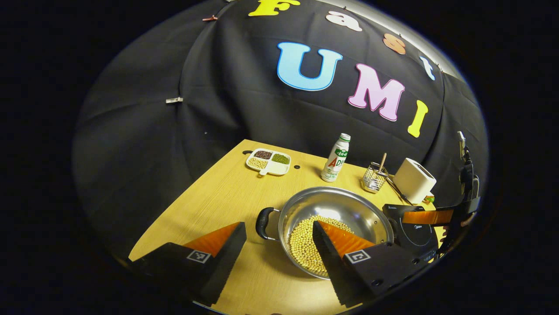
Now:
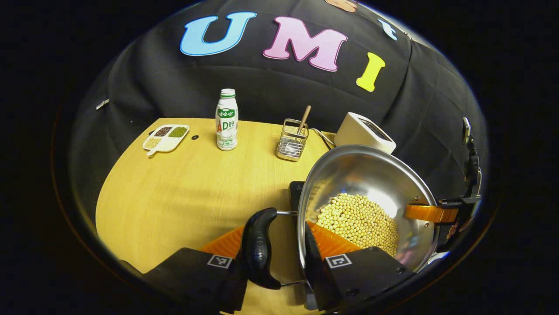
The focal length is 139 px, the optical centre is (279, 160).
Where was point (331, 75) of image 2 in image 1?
[392, 124]
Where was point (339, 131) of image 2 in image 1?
[398, 174]
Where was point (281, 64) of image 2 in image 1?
[359, 112]
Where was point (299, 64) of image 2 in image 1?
[372, 113]
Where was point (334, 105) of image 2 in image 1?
[392, 150]
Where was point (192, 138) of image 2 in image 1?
[294, 167]
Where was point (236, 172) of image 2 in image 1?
hidden
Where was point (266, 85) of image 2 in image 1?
[348, 129]
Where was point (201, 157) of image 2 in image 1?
[313, 185]
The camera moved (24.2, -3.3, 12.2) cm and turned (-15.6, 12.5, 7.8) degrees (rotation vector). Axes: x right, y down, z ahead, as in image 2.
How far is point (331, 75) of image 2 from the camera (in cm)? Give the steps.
Same point in image 1: (392, 124)
Lens distortion: too large to triangulate
Depth ≈ 52.5 cm
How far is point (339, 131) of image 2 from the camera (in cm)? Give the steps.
Same point in image 1: (398, 174)
Lens distortion: too large to triangulate
Depth ≈ 51.3 cm
